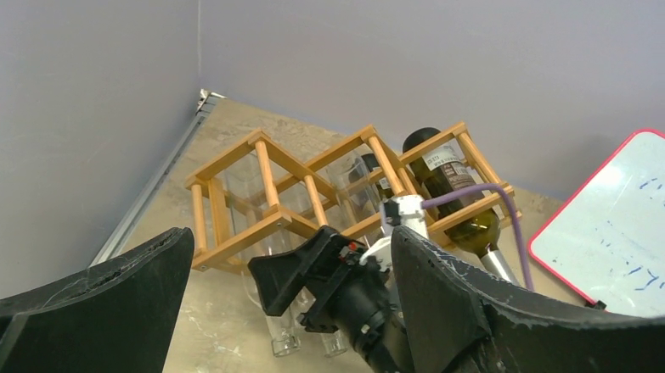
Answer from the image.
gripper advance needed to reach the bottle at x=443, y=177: 28 cm
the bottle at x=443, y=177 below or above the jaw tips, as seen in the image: above
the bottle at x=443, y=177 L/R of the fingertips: right
